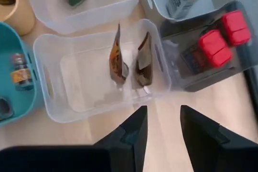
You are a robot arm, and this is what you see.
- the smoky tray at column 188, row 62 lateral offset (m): right: 0.082
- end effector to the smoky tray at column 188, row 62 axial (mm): 270
